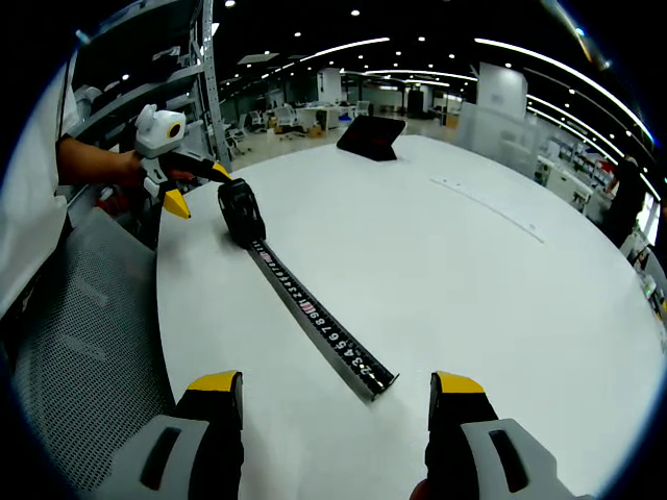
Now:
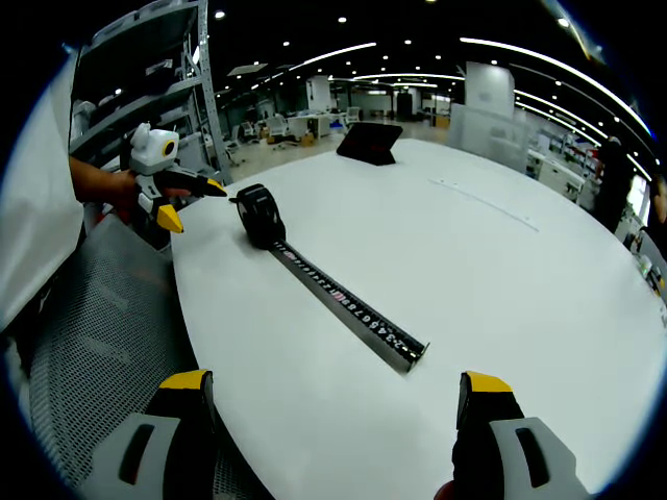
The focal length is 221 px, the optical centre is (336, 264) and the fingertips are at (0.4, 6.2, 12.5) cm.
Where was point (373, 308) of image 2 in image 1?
[342, 326]
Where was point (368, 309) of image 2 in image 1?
[337, 326]
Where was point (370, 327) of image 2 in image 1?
[336, 347]
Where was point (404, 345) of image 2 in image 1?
[372, 372]
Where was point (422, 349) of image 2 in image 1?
[391, 379]
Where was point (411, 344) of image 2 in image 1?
[379, 372]
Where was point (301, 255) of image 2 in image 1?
[277, 257]
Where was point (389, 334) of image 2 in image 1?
[356, 358]
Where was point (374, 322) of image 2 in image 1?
[342, 341]
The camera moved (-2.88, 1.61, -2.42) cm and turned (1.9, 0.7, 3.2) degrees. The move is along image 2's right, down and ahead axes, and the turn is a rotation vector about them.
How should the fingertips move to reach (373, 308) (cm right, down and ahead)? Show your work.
Same point in image 1: (342, 326)
Lens distortion: small
Without the rotation = (342, 326) rotated by (-1.9, -0.7, -3.2) degrees = (343, 334)
Parallax in x = 343 - 373 = -30 px
Pixels from centre = 343 - 336 = 7 px
Depth = (focal length * move right - pixels from centre * move ahead) / parallax = (221 * (-2.88) - 7 * (-2.42)) / (-30) = (-636.48 - (-16.94)) / (-30) = -619.54 / (-30) = 20.7 cm
Right of the camera: about 3.6 cm
Down from the camera: about 4.2 cm
Offset = (right, down, depth) - fingertips = (3.6, 4.2, 20.7) - (0.4, 6.2, 12.5) = (3.2, -2.0, 8.2) cm
If I closed now, would that point be between the fingertips? no
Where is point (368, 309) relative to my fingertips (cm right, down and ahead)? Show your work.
Same point in image 1: (337, 326)
Lens distortion: small
Without the rotation = (337, 326) rotated by (-1.9, -0.7, -3.2) degrees = (338, 334)
Parallax in x = 338 - 368 = -30 px
Pixels from centre = 338 - 336 = 2 px
Depth = (focal length * move right - pixels from centre * move ahead) / parallax = (221 * (-2.88) - 2 * (-2.42)) / (-30) = (-636.48 - (-4.84)) / (-30) = -631.64 / (-30) = 21.1 cm
Right of the camera = (x - centre x) * depth / focal length = (368 - 336) * 21.1 / 221 = 3.1 cm
Down from the camera = (y - centre y) * depth / focal length = (309 - 264) * 21.1 / 221 = 4.3 cm
Offset = (right, down, depth) - fingertips = (3.1, 4.3, 21.1) - (0.4, 6.2, 12.5) = (2.7, -1.9, 8.6) cm
If I closed now, would that point be between the fingertips? no
